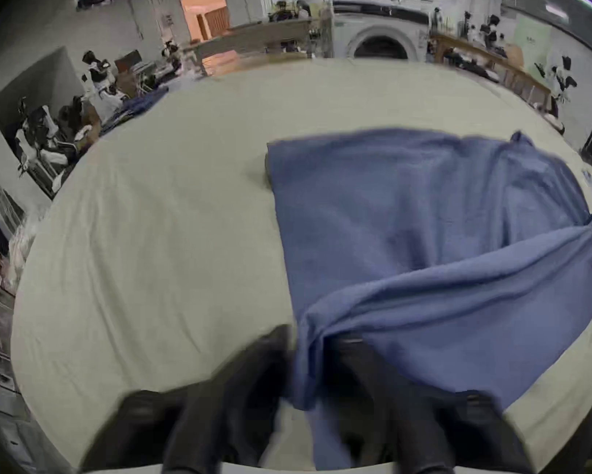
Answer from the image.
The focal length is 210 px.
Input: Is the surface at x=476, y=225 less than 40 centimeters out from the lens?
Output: Yes.
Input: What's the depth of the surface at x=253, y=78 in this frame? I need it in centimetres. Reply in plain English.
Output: From the lens, the surface at x=253, y=78 is about 49.1 centimeters away.
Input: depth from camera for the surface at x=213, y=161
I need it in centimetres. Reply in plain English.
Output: The surface at x=213, y=161 appears at a camera distance of 26.4 centimeters.
